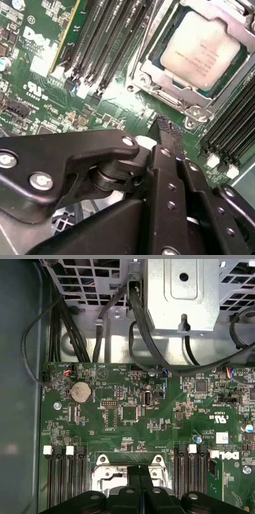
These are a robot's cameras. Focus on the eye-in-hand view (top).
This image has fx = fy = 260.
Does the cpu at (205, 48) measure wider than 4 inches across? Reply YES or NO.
NO
